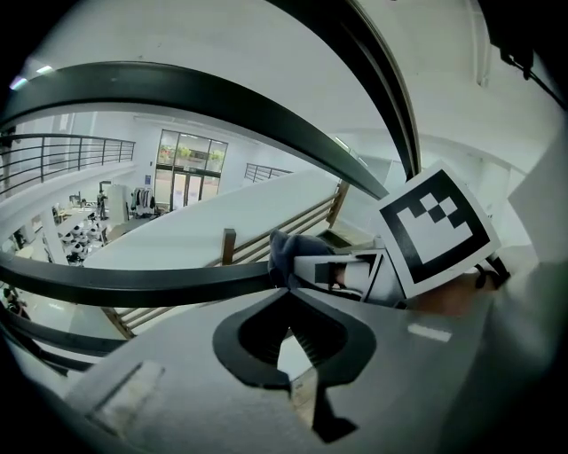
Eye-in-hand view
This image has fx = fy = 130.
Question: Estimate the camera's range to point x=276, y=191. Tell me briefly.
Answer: Maybe 6ft.

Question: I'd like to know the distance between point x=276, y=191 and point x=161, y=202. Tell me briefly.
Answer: About 24ft, straight-line.

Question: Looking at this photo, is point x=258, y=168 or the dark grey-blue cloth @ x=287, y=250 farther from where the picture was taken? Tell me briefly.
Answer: Point x=258, y=168.

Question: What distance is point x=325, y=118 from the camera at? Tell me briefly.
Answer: About 9ft from the camera.

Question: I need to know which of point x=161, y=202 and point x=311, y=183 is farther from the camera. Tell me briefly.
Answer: Point x=161, y=202 is further away.

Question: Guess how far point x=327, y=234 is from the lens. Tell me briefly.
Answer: Estimated at 8ft.

